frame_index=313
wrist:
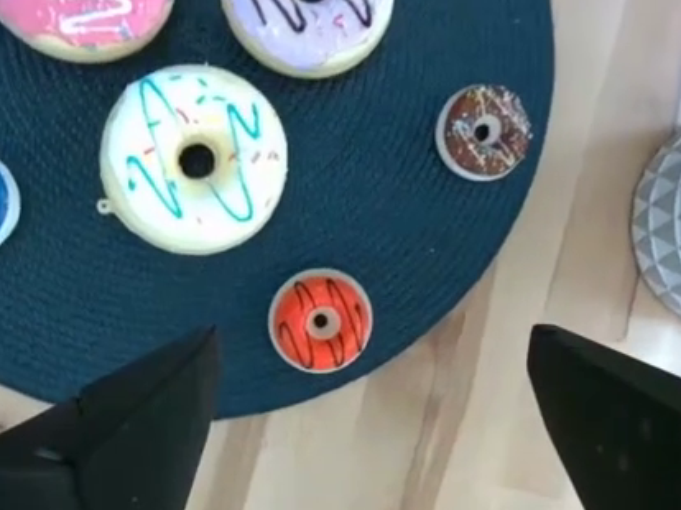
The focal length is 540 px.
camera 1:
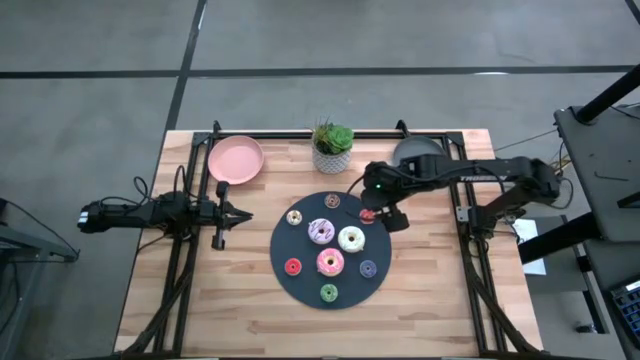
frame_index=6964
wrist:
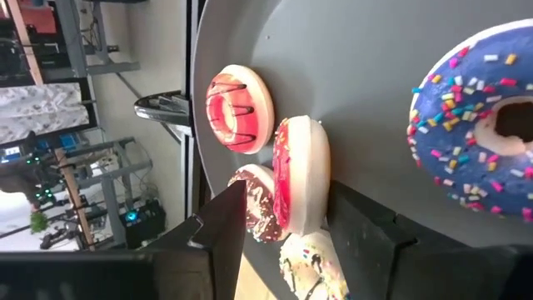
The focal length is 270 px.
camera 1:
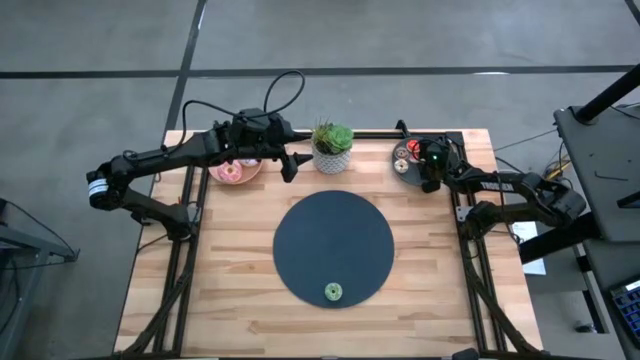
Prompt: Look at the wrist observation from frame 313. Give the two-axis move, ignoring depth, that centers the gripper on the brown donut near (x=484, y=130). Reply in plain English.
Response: 0.065 m right and 0.024 m up should do it.

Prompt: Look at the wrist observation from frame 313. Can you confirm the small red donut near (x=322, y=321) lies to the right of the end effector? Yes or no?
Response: No.

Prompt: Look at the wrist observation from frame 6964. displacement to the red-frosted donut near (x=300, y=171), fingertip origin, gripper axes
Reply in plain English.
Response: Move 0.003 m right, 0.012 m up and 0.004 m back.

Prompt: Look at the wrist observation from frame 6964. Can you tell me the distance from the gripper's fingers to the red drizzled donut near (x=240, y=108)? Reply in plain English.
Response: Approximately 0.054 m.

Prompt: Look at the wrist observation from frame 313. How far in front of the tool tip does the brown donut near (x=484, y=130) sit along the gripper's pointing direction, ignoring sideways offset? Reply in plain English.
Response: The brown donut near (x=484, y=130): 0.181 m.

